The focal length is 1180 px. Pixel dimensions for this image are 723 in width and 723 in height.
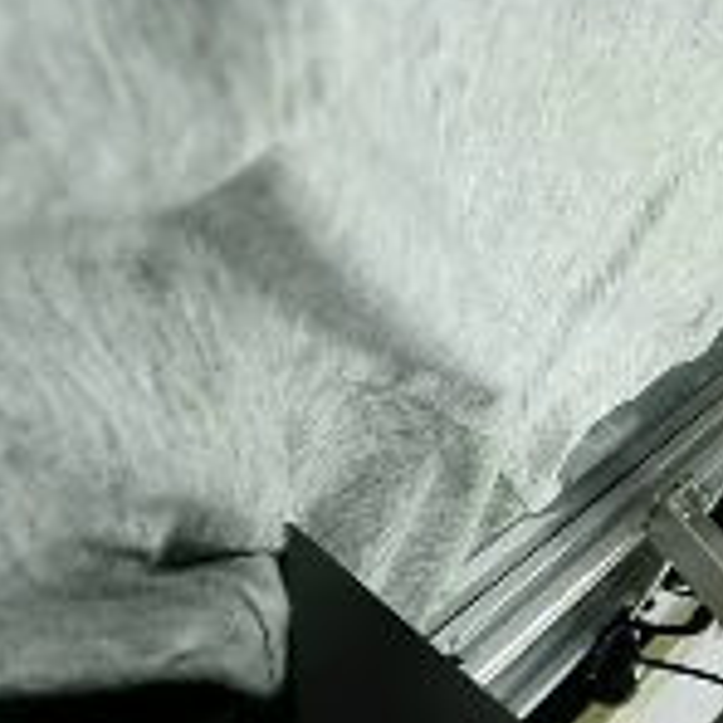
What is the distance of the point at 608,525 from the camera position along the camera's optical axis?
46.7cm

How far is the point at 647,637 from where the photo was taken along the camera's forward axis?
0.659m

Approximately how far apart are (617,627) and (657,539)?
160mm

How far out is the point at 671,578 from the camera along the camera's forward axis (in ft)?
2.149

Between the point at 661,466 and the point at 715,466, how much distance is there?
0.201ft

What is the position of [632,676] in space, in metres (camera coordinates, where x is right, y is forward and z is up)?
(0.148, 0.651, -0.173)

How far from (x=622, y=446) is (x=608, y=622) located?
16.4 cm

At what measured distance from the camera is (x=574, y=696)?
2.254 ft

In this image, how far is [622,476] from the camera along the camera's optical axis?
1.589 ft

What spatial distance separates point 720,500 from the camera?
0.627 meters

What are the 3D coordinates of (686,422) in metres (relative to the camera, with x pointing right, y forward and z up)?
(0.140, 0.520, -0.027)

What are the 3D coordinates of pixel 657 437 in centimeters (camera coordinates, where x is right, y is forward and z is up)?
(12.3, 50.1, -3.2)

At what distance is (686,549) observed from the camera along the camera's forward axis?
472 millimetres

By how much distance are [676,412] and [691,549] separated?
0.238ft

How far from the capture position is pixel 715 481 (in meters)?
0.573

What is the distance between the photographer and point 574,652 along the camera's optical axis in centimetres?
59.4
